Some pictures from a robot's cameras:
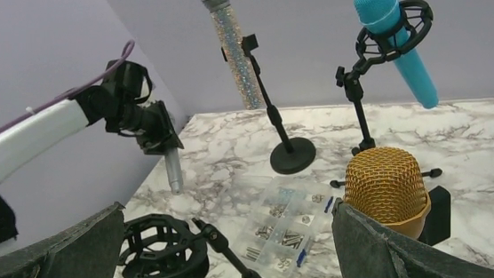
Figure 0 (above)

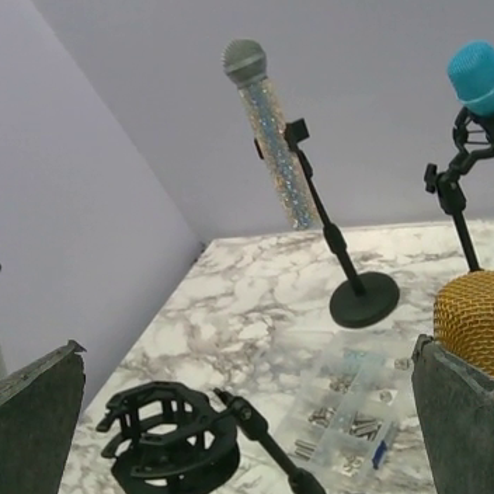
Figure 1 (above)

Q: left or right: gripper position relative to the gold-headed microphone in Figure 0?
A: left
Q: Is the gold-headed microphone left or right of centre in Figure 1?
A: right
